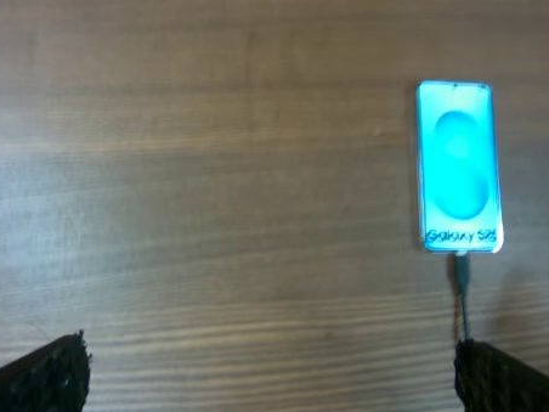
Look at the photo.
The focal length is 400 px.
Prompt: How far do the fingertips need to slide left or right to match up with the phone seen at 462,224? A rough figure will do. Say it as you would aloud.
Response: One hundred fifty-two millimetres to the right

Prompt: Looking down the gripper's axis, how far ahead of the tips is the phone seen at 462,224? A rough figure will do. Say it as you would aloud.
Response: Two hundred twenty-two millimetres

